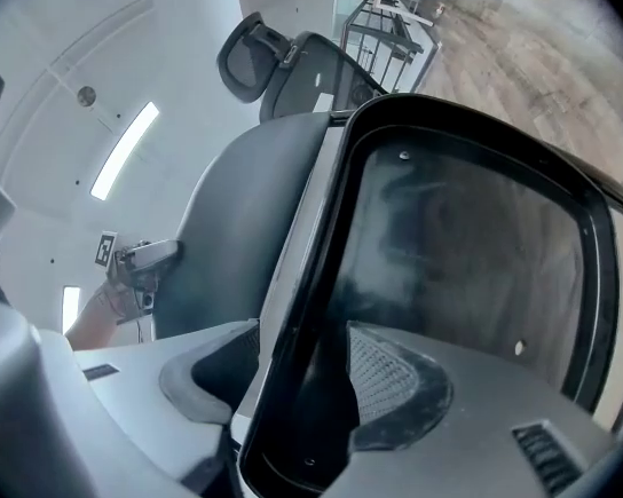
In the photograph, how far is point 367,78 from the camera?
0.47 meters

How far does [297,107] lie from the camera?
0.44 meters

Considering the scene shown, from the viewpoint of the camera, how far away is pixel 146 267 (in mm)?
179

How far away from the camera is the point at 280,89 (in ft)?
1.25

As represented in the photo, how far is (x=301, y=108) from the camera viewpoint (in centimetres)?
44.5

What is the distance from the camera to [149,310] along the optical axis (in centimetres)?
19.3

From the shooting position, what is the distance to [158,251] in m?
0.19

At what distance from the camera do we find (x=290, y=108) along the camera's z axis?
0.43 m
